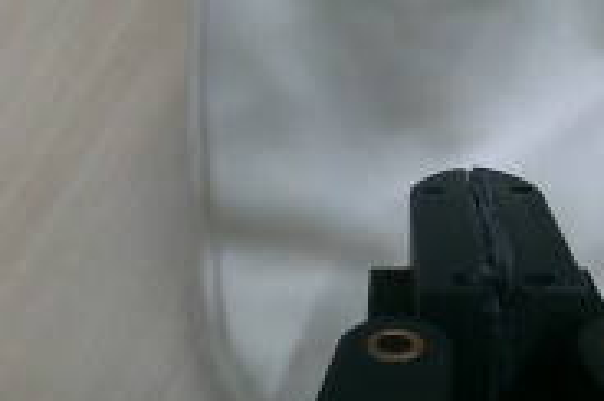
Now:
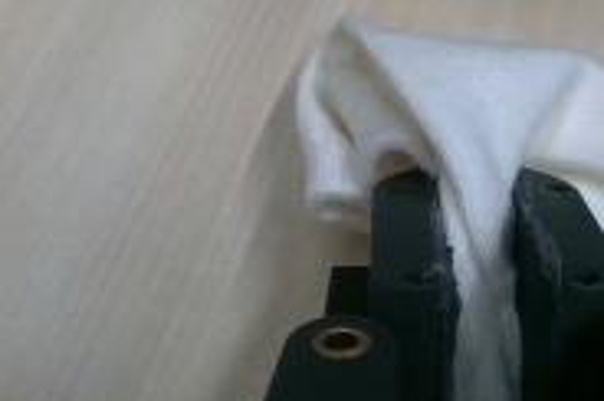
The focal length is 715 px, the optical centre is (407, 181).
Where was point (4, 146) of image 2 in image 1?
[81, 191]
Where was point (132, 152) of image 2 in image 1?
[180, 198]
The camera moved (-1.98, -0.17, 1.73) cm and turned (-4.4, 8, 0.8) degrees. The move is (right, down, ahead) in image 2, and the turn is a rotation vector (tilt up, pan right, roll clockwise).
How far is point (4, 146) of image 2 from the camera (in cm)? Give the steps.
In image 1: (81, 191)
Lens distortion: small
Without the rotation = (81, 191) rotated by (4.4, -8, -0.8) degrees = (-50, 140)
Disparity in x = -50 − 4 = -54 px
Pixels from centre = -50 − 407 = -457 px
Depth = (focal length × move right − pixels from centre × move ahead) ÷ disparity = (715 × (-1.98) − (-457) × 1.73) ÷ (-54) = (-1415.7 − (-790.61)) ÷ (-54) = -625.09 ÷ (-54) = 11.6 cm
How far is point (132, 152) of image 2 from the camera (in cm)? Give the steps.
In image 1: (180, 198)
Lens distortion: small
Without the rotation = (180, 198) rotated by (4.4, -8, -0.8) degrees = (64, 146)
Disparity in x = 64 − 132 = -68 px
Pixels from centre = 64 − 407 = -343 px
Depth = (focal length × move right − pixels from centre × move ahead) ÷ disparity = (715 × (-1.98) − (-343) × 1.73) ÷ (-68) = (-1415.7 − (-593.39)) ÷ (-68) = -822.31 ÷ (-68) = 12.1 cm
